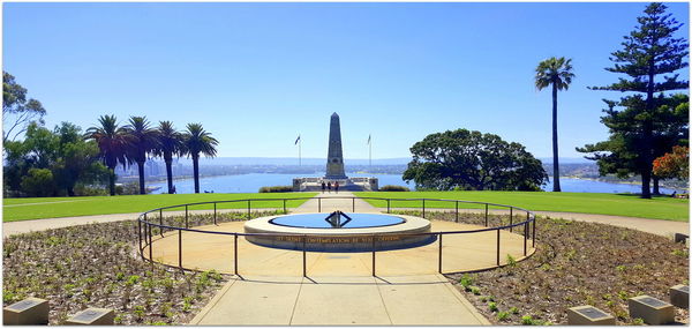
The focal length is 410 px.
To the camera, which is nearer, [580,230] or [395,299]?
[395,299]

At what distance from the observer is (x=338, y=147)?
64.2m

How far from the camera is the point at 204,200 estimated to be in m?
31.2

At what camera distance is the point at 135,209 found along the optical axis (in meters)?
25.2

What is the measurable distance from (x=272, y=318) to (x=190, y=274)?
368cm

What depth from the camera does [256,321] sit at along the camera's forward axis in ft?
21.2

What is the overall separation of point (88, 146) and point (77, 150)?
132 centimetres

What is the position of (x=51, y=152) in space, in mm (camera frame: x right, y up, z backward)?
(-38041, 1489, -53406)

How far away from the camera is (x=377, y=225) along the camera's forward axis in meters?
14.1

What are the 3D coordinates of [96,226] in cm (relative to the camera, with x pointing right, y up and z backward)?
(-1042, -260, -1727)

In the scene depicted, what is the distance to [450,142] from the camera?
6475 cm

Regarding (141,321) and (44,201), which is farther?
(44,201)

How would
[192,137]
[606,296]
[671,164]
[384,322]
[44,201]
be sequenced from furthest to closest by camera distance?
[192,137] > [44,201] > [671,164] > [606,296] > [384,322]

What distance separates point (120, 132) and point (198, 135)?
10.1m

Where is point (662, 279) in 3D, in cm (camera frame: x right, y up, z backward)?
(685, -250, -895)

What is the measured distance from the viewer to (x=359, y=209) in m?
23.9

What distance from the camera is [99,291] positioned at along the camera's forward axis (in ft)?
27.0

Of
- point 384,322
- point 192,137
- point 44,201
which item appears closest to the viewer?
point 384,322

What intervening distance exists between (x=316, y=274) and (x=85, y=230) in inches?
470

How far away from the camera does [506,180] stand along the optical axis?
6216 centimetres

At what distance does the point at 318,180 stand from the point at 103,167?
28826 millimetres

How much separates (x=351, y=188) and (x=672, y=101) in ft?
112

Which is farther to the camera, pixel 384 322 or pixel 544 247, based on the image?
pixel 544 247
